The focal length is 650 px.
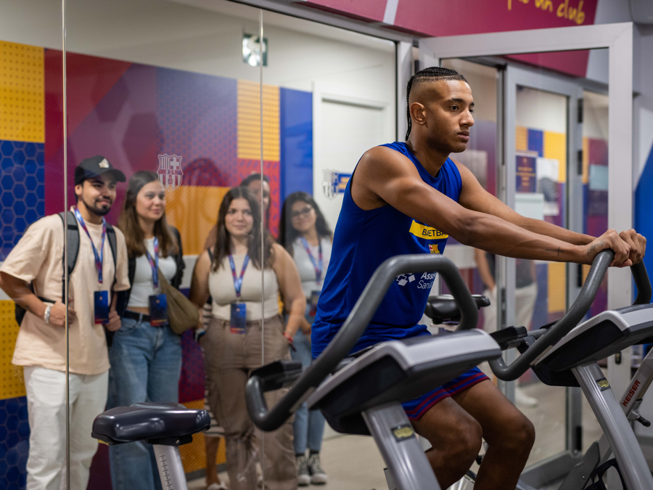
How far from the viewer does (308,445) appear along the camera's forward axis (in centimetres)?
374

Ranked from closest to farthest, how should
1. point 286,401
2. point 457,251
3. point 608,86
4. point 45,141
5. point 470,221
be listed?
point 286,401 → point 470,221 → point 45,141 → point 608,86 → point 457,251

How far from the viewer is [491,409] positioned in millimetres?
1708

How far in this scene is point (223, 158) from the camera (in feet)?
10.5

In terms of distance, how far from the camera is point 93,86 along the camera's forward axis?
2.72m

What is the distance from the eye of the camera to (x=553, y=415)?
13.0 feet

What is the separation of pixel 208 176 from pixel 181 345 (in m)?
0.82

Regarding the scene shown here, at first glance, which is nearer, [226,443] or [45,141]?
[45,141]

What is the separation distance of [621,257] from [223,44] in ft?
7.44

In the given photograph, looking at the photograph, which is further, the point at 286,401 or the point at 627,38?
the point at 627,38

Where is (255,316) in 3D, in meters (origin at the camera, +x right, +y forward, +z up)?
(-0.36, 3.31, -0.36)

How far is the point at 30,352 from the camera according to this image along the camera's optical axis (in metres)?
2.61

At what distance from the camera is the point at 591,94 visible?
356 cm

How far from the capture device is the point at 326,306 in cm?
184

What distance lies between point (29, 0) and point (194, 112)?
828mm

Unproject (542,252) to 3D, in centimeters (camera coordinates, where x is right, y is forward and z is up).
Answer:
(49, 149, -2)

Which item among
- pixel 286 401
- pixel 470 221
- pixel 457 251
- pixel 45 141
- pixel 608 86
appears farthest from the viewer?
pixel 457 251

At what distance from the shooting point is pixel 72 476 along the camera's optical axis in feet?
8.80

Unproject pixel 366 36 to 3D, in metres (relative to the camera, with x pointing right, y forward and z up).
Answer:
(0.21, 3.45, 1.10)

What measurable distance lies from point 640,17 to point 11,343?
15.9 ft

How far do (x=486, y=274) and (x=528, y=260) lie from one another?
0.84 ft

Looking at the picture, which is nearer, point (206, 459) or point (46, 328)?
point (46, 328)

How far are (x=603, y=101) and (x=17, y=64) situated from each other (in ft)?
8.84
